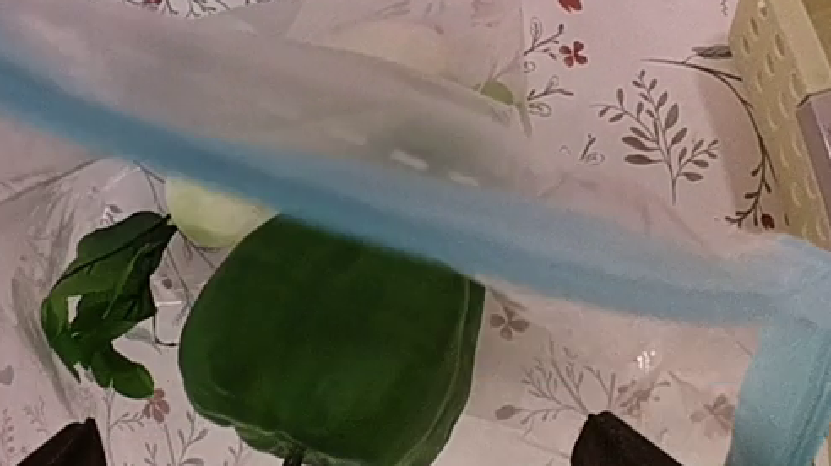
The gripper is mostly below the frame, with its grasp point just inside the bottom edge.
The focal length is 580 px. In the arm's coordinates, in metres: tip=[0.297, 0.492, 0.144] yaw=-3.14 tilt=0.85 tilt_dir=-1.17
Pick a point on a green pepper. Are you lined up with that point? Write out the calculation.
Green pepper: at (326, 346)
Spot straight below the gripper: (402, 428)
Gap right in the picture ≈ -0.015 m
Gap up in the picture ≈ 0.021 m
Picture right, in the arm's axes = (cos(yaw), sin(yaw)) = (cos(-3.14), sin(-3.14)) = (-1.000, -0.002)
Picture up, in the arm's axes = (-sin(yaw), cos(yaw)) = (0.002, -1.000)
Move = gap right · picture right + gap up · picture up = -0.015 · (-1.000, -0.002) + 0.021 · (0.002, -1.000) = (0.015, -0.021) m
Goal = tip + move = (0.297, 0.492) + (0.015, -0.021) = (0.312, 0.471) m
Distance to move = √(0.015² + (-0.021)²) = 0.026 m
Lined up (within 0.02 m)? 0.026 ≥ 0.02, so no
